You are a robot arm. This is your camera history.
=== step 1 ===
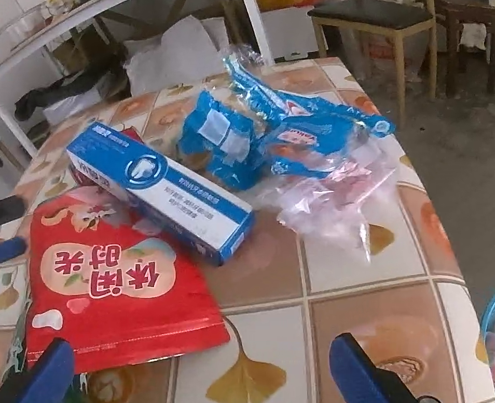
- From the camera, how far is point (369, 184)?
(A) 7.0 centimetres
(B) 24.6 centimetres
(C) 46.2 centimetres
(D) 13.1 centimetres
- B
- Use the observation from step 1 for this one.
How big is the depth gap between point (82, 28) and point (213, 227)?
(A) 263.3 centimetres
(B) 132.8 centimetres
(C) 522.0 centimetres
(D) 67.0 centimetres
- B
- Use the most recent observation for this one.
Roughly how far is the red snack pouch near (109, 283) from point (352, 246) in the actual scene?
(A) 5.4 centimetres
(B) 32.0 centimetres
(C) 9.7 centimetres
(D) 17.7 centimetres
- D
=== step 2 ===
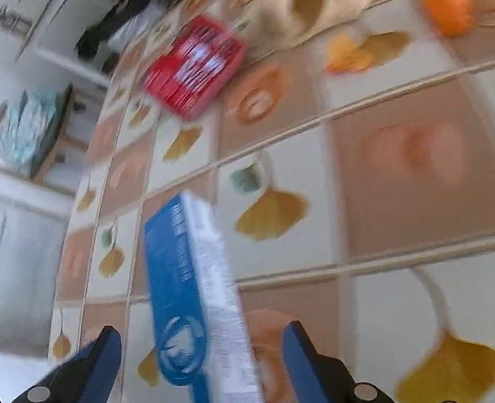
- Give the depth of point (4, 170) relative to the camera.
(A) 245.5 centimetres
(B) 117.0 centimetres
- B
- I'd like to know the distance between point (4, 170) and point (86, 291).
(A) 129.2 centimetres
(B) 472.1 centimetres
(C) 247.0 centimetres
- A
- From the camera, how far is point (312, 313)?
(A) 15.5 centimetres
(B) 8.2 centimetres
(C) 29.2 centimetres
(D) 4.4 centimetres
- A
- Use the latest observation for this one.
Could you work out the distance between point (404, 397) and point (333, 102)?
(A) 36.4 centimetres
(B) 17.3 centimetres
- B
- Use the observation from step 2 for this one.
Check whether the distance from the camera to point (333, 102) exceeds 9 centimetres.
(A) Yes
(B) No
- A
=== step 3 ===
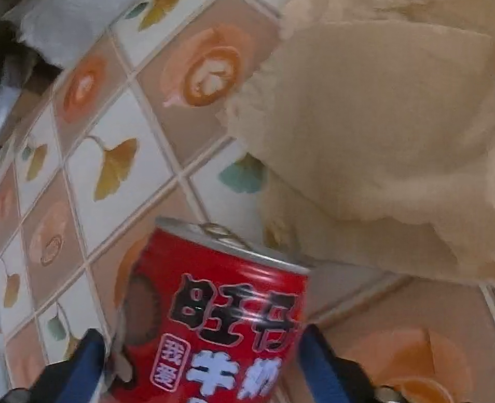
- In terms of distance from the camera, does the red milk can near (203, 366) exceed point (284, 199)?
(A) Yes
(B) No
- B
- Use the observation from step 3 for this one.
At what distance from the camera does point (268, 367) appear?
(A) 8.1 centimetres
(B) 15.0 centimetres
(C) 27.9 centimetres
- A
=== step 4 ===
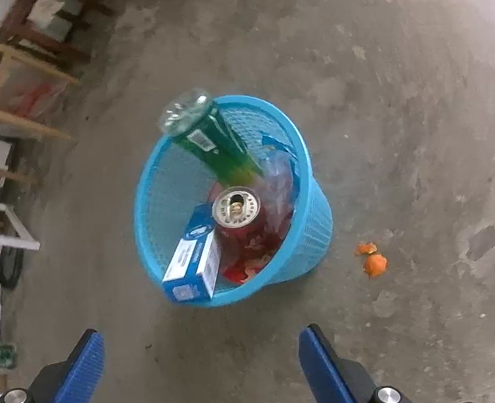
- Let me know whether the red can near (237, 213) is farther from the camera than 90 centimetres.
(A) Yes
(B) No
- B
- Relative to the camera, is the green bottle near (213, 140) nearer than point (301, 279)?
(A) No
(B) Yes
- B
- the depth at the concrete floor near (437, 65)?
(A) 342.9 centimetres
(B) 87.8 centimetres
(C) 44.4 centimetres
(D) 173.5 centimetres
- C
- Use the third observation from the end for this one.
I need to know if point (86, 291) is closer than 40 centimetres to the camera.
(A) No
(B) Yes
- B
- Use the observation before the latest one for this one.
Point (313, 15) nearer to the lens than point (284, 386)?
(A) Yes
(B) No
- B
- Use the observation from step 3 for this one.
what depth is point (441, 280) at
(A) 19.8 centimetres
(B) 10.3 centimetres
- B
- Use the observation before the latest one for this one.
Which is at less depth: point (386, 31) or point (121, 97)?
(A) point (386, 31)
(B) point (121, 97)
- A
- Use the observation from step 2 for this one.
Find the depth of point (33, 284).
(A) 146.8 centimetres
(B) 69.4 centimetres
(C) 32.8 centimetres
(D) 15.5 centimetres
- A
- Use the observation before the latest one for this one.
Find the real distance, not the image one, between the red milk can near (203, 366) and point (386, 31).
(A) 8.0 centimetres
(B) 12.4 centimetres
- B
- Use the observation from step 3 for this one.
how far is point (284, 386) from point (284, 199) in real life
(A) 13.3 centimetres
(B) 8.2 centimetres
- B
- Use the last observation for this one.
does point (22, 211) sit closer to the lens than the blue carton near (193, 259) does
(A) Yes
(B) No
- B
